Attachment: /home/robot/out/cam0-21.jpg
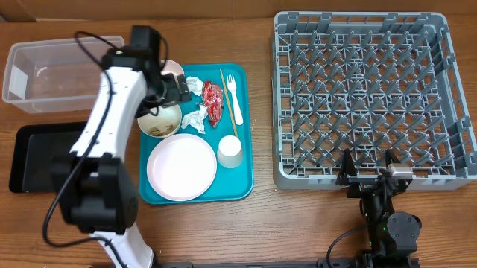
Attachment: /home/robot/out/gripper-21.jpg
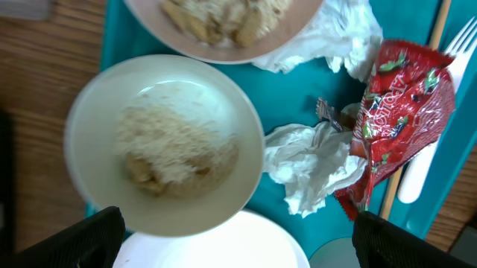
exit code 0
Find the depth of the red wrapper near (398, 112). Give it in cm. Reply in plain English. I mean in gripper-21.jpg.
15.2 cm from the camera.
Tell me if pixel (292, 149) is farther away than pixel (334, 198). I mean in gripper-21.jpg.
no
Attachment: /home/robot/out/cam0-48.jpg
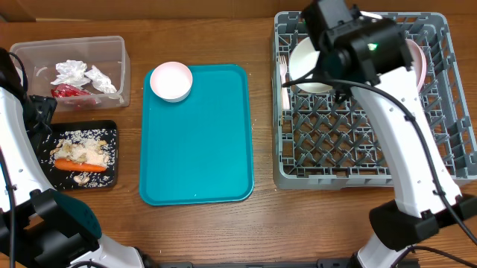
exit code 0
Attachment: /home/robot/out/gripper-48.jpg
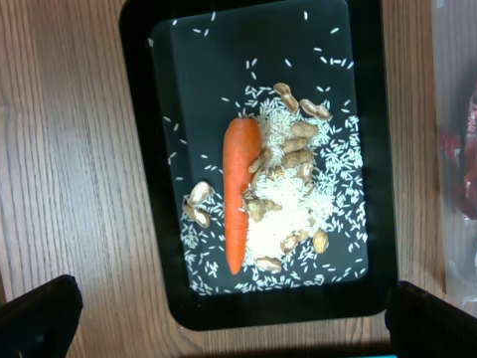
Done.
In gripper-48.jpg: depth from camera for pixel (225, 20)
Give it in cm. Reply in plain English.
26.6 cm or so.
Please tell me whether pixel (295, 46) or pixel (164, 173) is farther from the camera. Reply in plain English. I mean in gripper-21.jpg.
Looks like pixel (164, 173).
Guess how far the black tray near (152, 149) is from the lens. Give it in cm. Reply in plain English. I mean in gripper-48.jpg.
Roughly 28.2 cm from the viewpoint.
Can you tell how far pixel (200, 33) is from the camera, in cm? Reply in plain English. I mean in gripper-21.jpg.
16.1 cm from the camera.
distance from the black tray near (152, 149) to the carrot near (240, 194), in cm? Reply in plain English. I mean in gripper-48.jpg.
That's roughly 8.7 cm.
